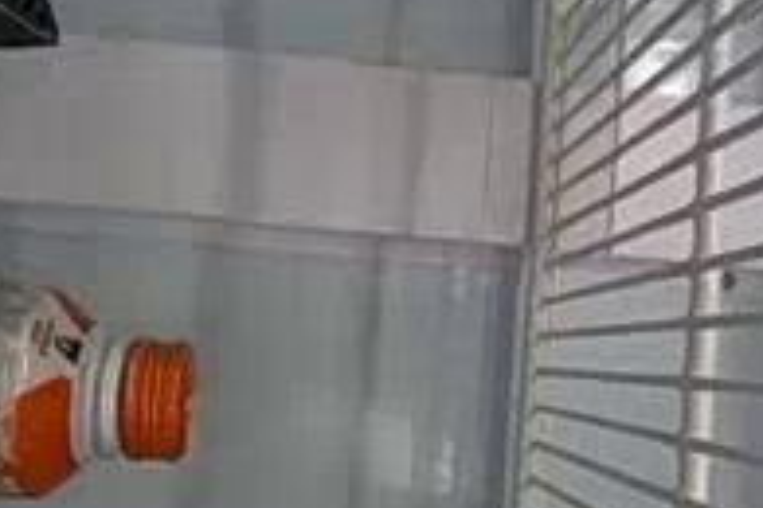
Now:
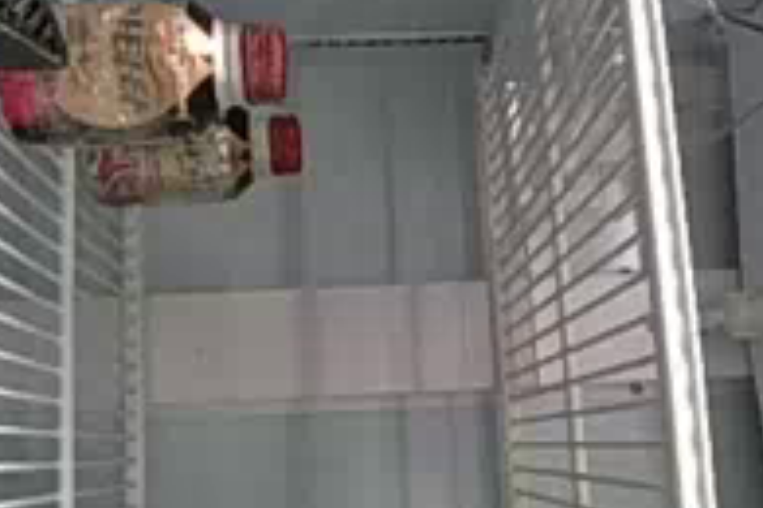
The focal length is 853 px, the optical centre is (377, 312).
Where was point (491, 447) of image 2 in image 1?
[505, 333]
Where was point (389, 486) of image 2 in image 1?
[342, 373]
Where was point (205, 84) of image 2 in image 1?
out of view
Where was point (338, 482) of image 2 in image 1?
[265, 357]
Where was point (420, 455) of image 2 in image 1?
[396, 332]
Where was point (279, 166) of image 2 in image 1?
out of view
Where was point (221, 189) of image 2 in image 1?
out of view
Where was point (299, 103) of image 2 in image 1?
out of view
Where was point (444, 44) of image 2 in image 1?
out of view
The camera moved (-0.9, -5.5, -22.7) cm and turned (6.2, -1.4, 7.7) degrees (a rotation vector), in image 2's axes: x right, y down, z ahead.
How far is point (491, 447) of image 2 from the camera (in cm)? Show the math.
Same point in image 1: (505, 333)
Lens distortion: small
Without the rotation = (505, 333) rotated by (-6.2, 1.4, -7.7) degrees = (535, 407)
Parallax in x = 535 - 491 = 44 px
Pixels from centre = 535 - 377 = 158 px
Depth = (focal length · move right - pixels from centre · move ahead) / parallax = (853 · (-0.9) - 158 · (-22.7)) / 44 = (-767.7 - (-3586.6)) / 44 = 2818.9 / 44 = 64.1 cm
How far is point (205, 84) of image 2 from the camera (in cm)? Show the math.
Same point in image 1: out of view, so can't triangulate
Depth by eye ≈ 38.1 cm
